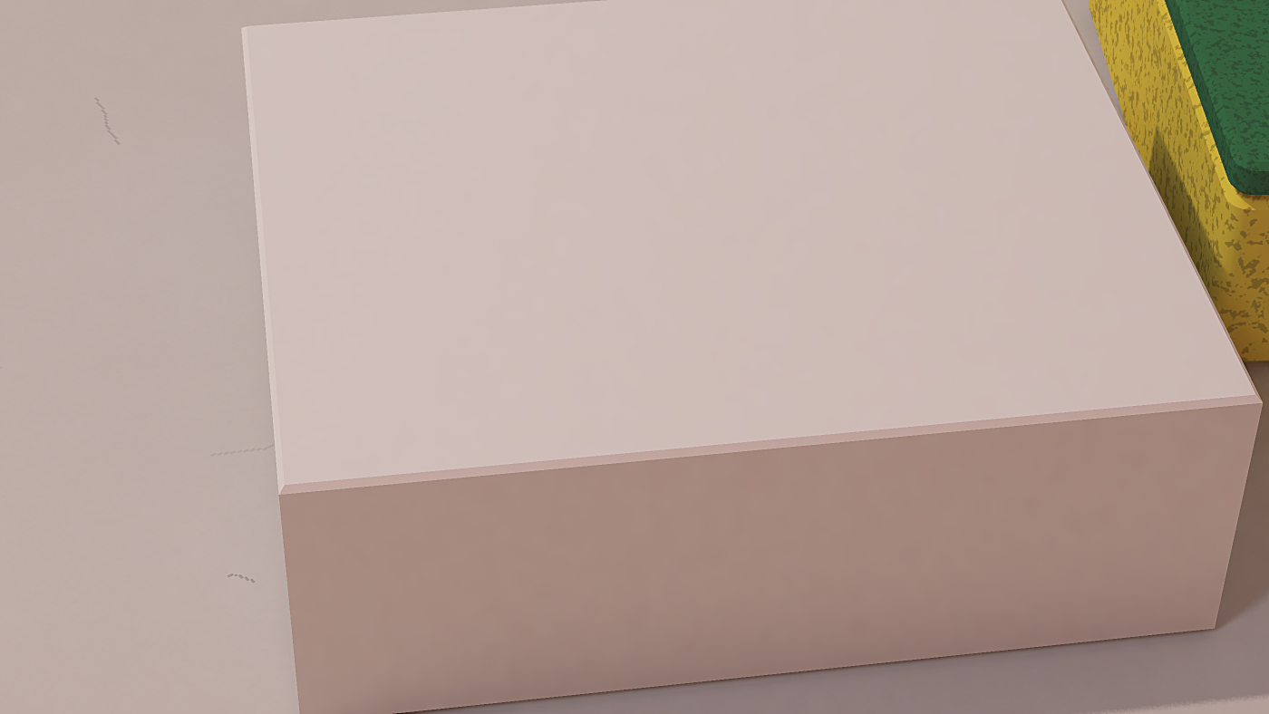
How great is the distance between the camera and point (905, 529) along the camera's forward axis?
358 mm

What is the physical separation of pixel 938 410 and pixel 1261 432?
8.3 centimetres

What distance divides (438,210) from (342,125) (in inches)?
0.98

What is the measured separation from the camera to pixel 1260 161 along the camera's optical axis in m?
0.398

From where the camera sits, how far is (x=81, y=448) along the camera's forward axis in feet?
1.331

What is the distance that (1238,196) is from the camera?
0.403 meters

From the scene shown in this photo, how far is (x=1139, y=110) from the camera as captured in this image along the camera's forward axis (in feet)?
1.502

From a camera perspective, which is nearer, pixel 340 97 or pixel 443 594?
pixel 443 594

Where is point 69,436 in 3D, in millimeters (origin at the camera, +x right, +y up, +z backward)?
(-84, -12, -407)

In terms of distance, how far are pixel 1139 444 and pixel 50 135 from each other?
0.667 feet

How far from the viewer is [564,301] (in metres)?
0.365

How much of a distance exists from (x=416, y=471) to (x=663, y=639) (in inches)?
1.80

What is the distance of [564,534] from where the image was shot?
349 mm

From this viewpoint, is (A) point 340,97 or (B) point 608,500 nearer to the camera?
(B) point 608,500

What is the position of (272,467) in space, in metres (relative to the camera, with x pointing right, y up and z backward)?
(-0.053, -0.016, -0.403)

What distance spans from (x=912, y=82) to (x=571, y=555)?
0.098 metres

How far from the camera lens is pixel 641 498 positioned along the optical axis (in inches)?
13.66

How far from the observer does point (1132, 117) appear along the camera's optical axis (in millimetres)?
463

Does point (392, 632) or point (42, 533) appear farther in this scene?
point (42, 533)

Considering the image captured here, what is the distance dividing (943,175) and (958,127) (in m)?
0.012

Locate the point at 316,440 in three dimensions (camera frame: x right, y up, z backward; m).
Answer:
(-0.040, -0.010, -0.343)
